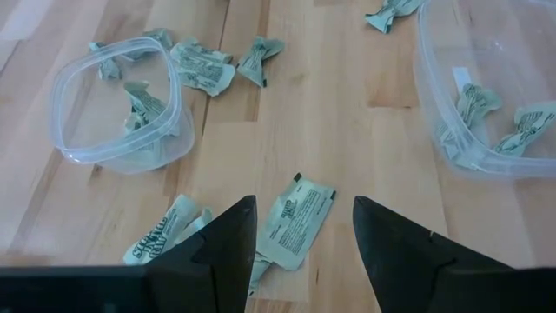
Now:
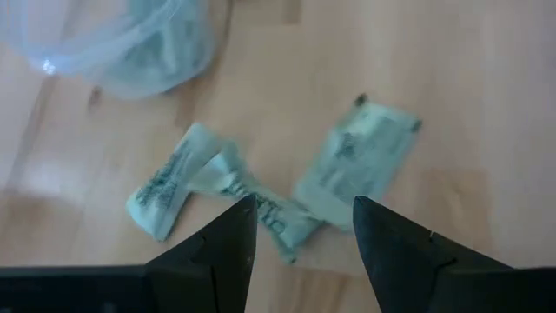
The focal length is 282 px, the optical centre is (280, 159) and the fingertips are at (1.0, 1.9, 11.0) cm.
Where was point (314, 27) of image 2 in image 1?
[266, 125]
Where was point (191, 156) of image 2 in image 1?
[178, 218]
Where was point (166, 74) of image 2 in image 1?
[159, 156]
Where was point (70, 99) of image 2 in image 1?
[75, 172]
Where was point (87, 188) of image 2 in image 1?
[87, 245]
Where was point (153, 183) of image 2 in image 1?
[147, 239]
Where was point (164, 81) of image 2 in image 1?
[157, 161]
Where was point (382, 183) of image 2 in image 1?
[311, 235]
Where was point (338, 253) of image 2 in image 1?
[284, 286]
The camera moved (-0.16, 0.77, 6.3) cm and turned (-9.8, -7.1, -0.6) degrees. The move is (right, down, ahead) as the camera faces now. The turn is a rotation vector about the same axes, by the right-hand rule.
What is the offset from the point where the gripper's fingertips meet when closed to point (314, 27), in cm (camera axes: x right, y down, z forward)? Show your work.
Match in image 1: (266, 125)
Lens distortion: small
With the camera's turn undone = (266, 125) rotated by (9.8, 7.1, 0.6) degrees = (302, 74)
Disparity in y = 74 - 27 = 47 px
Pixels from centre = 74 - 159 = -85 px
Depth = (focal length * move down - pixels from centre * move ahead) / disparity = (282 * 0.77 - (-85) * 6.3) / 47 = (217.14 - (-535.5)) / 47 = 752.64 / 47 = 16.0 cm
Right of the camera = (x - centre x) * depth / focal length = (314 - 280) * 16.0 / 282 = 1.9 cm
Down from the camera = (y - centre y) * depth / focal length = (27 - 159) * 16.0 / 282 = -7.5 cm
Offset = (right, down, depth) - fingertips = (1.9, -7.5, 16.0) - (1.0, 1.9, 11.0) = (0.9, -9.4, 5.0) cm
Would closing now pinch that exact spot? no
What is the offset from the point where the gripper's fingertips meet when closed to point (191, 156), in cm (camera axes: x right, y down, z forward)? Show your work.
Match in image 1: (178, 218)
Lens distortion: small
With the camera's turn undone = (178, 218) rotated by (9.8, 7.1, 0.6) degrees = (217, 167)
Disparity in x = 217 - 191 = 26 px
Pixels from centre = 217 - 280 = -63 px
Depth = (focal length * move right - pixels from centre * move ahead) / disparity = (282 * (-0.16) - (-63) * 6.3) / 26 = (-45.12 - (-396.9)) / 26 = 351.78 / 26 = 13.5 cm
Right of the camera = (x - centre x) * depth / focal length = (191 - 280) * 13.5 / 282 = -4.3 cm
Down from the camera = (y - centre y) * depth / focal length = (156 - 159) * 13.5 / 282 = -0.1 cm
Offset = (right, down, depth) - fingertips = (-4.3, -0.1, 13.5) - (1.0, 1.9, 11.0) = (-5.3, -2.0, 2.5) cm
Would closing now pinch that exact spot? no
